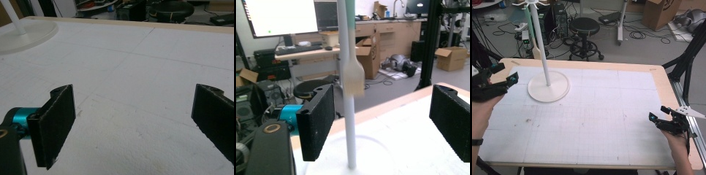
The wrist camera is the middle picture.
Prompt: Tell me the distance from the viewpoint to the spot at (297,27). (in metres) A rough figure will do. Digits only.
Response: 1.7

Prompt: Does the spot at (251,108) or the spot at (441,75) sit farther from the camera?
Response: spot at (441,75)

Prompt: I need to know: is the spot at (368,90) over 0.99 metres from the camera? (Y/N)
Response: Y.

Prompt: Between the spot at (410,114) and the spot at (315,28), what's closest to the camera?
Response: spot at (410,114)

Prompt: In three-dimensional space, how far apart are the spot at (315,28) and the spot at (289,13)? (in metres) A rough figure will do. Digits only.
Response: 0.3

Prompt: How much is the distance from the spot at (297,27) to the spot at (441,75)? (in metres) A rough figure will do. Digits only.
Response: 2.2

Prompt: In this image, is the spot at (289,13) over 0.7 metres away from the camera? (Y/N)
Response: Y.

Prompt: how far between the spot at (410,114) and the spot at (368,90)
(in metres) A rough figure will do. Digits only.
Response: 1.6

